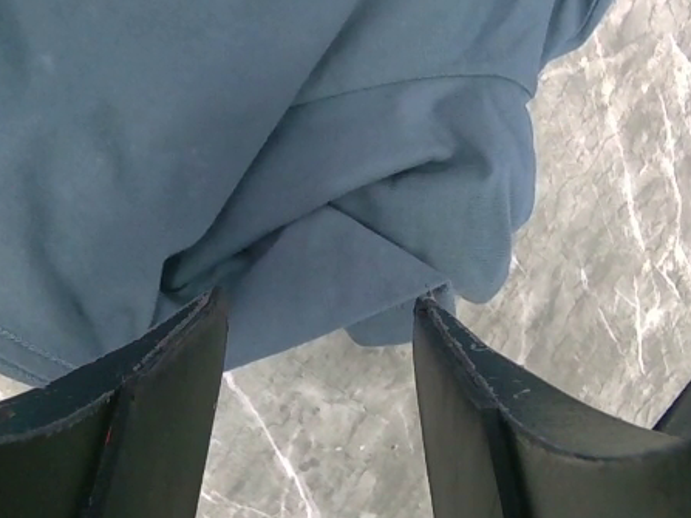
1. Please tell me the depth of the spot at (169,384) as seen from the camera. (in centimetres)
10.4 centimetres
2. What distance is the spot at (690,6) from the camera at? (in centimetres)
27.9 centimetres
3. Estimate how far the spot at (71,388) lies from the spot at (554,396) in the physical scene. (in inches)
2.8 inches
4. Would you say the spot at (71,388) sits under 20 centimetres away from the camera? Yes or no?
yes
